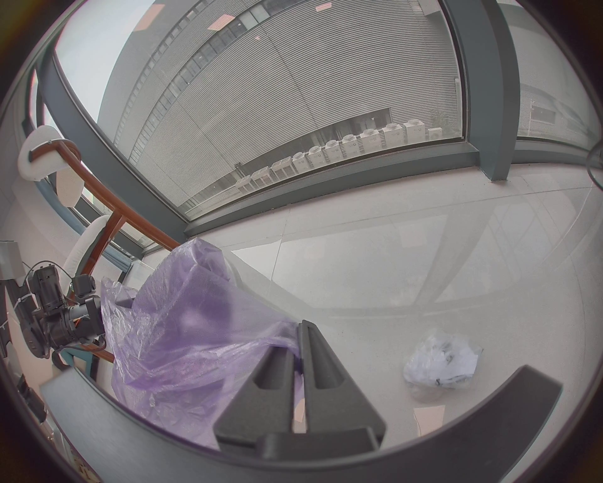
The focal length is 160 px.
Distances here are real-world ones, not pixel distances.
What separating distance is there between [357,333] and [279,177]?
0.57 meters

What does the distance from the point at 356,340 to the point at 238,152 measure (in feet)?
2.20

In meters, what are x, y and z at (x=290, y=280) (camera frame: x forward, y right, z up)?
(0.402, -0.025, -0.096)

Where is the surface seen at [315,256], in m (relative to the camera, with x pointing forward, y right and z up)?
(0.411, 0.038, -0.034)

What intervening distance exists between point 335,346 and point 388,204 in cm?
35.8

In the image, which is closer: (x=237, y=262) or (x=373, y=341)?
(x=373, y=341)

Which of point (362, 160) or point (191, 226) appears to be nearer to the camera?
point (362, 160)

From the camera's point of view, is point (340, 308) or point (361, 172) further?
point (361, 172)

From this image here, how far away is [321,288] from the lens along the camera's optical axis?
0.35 m

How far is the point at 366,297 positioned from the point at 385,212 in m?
0.22

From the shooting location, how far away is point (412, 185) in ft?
1.27

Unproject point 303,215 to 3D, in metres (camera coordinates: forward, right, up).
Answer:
(0.522, 0.010, 0.086)

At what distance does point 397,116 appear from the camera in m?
0.35

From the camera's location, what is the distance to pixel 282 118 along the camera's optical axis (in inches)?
16.69

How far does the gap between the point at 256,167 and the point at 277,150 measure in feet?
0.38

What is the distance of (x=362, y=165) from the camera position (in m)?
0.45

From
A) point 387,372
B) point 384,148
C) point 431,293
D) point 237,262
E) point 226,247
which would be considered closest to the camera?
point 387,372

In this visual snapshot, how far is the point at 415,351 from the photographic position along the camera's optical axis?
18.7 centimetres

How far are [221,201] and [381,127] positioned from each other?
735 mm

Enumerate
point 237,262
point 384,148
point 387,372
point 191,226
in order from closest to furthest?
point 387,372, point 384,148, point 237,262, point 191,226

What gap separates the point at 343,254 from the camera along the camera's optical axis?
376mm

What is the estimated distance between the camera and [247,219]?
0.68 metres

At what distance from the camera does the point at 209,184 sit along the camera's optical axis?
2.214ft
